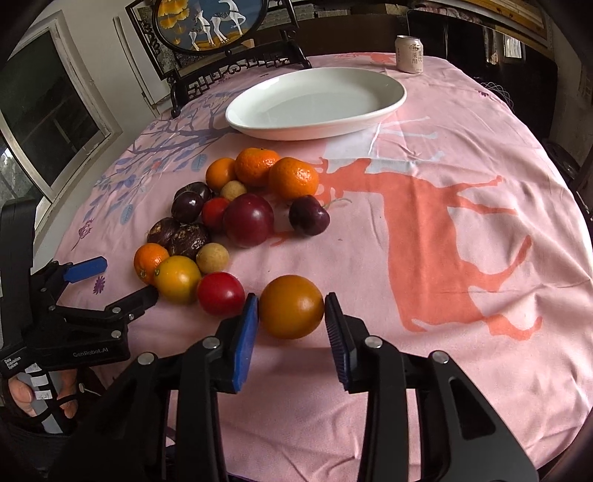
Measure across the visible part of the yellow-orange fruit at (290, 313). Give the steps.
Real span ≈ 3.4 cm
Opposite edges: (289, 274), (292, 339)
Apparent span = sqrt((292 - 289)^2 + (339 - 274)^2) = 65 px
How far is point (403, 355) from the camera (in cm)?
7.2
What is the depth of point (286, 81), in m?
0.339
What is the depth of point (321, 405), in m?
0.097
